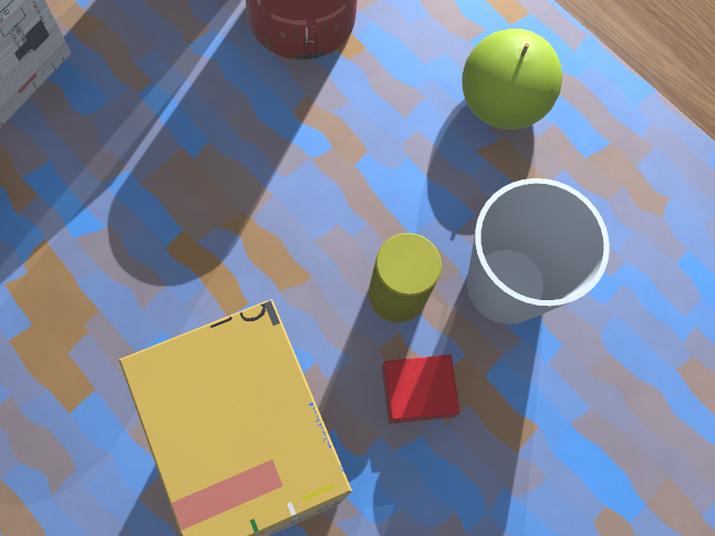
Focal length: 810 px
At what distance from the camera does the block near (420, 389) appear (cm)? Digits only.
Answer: 46.7
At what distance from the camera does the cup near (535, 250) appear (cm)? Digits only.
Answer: 50.1
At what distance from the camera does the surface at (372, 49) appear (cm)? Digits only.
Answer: 55.6
